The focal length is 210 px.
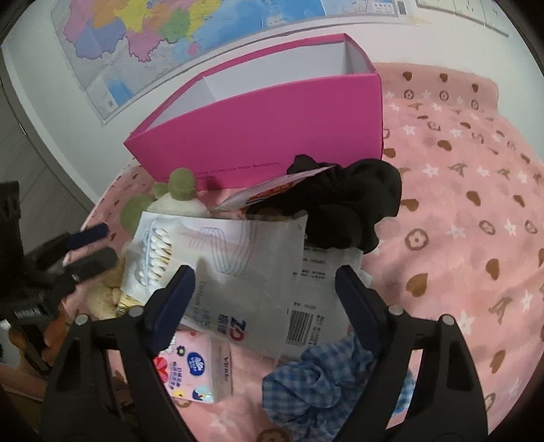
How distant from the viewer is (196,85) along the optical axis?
0.34m

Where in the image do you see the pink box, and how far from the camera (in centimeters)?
(272,135), 16.7 centimeters

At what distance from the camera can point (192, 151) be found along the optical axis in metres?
0.20

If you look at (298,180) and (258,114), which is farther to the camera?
(258,114)

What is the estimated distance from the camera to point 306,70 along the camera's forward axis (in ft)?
0.99

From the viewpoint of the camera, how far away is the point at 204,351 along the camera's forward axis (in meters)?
0.11

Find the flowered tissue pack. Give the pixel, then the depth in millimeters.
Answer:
[193,367], 102 millimeters

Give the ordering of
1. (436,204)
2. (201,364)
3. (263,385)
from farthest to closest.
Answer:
(436,204), (201,364), (263,385)

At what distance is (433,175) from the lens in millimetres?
155

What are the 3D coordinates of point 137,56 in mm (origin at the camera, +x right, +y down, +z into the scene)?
(-319, -395, 342)

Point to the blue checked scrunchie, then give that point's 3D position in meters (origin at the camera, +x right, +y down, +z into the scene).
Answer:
(316, 384), at (0.024, 0.078, 0.069)

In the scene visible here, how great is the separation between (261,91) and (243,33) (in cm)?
29.3

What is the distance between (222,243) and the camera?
5.32 inches

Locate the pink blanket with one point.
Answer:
(476, 217)

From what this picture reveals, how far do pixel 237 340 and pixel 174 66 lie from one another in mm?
523

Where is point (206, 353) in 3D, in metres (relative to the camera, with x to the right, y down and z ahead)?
(-0.037, 0.089, 0.108)

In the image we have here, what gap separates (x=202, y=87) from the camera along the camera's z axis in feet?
1.16

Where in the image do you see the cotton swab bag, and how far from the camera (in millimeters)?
(237, 258), 126 millimeters

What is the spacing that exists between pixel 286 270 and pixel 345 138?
4.38 inches

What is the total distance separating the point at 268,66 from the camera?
1.017 ft

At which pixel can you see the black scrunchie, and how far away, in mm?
[353,201], 119 mm

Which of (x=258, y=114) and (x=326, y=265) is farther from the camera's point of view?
(x=258, y=114)

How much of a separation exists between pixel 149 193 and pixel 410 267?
1.205 ft
